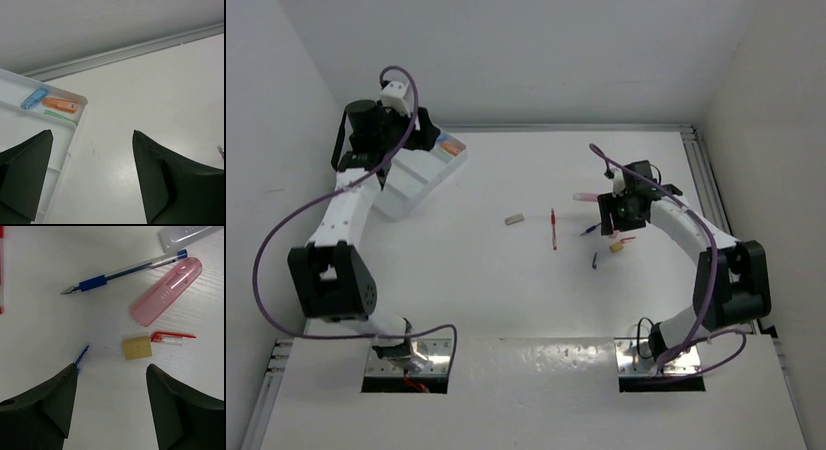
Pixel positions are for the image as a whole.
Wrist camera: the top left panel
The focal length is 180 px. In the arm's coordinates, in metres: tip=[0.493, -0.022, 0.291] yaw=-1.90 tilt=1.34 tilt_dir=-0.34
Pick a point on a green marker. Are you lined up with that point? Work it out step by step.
Green marker: pixel (54, 115)
Spot straight below the gripper: (89, 178)
Gap right in the picture ≈ -0.086 m
Gap up in the picture ≈ 0.138 m
Picture right, in the arm's axes = (cos(yaw), sin(yaw)) = (cos(-1.90), sin(-1.90)) = (-0.323, -0.946)
Picture up, in the arm's axes = (-sin(yaw), cos(yaw)) = (0.946, -0.323)
Move = gap right · picture right + gap up · picture up = -0.086 · (-0.323, -0.946) + 0.138 · (0.946, -0.323) = (0.158, 0.037) m
Goal = tip + move = (0.493, -0.022) + (0.158, 0.037) = (0.651, 0.015) m
Distance to move = √(0.158² + 0.037²) = 0.162 m
Lined up (within 0.02 m)? 0.162 ≥ 0.02, so no
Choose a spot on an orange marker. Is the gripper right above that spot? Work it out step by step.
Orange marker: pixel (60, 105)
Spot straight below the gripper: (89, 178)
Gap right in the picture ≈ -0.074 m
Gap up in the picture ≈ 0.165 m
Picture right, in the arm's axes = (cos(yaw), sin(yaw)) = (cos(-1.90), sin(-1.90)) = (-0.323, -0.946)
Picture up, in the arm's axes = (-sin(yaw), cos(yaw)) = (0.946, -0.323)
Move = gap right · picture right + gap up · picture up = -0.074 · (-0.323, -0.946) + 0.165 · (0.946, -0.323) = (0.180, 0.017) m
Goal = tip + move = (0.493, -0.022) + (0.180, 0.017) = (0.673, -0.005) m
Distance to move = √(0.180² + 0.017²) = 0.181 m
Lined up (within 0.02 m)? 0.181 ≥ 0.02, so no
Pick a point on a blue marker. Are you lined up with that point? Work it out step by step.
Blue marker: pixel (34, 98)
Spot straight below the gripper: (89, 178)
Gap right in the picture ≈ -0.137 m
Gap up in the picture ≈ 0.177 m
Picture right, in the arm's axes = (cos(yaw), sin(yaw)) = (cos(-1.90), sin(-1.90)) = (-0.323, -0.946)
Picture up, in the arm's axes = (-sin(yaw), cos(yaw)) = (0.946, -0.323)
Move = gap right · picture right + gap up · picture up = -0.137 · (-0.323, -0.946) + 0.177 · (0.946, -0.323) = (0.212, 0.072) m
Goal = tip + move = (0.493, -0.022) + (0.212, 0.072) = (0.705, 0.050) m
Distance to move = √(0.212² + 0.072²) = 0.224 m
Lined up (within 0.02 m)? 0.224 ≥ 0.02, so no
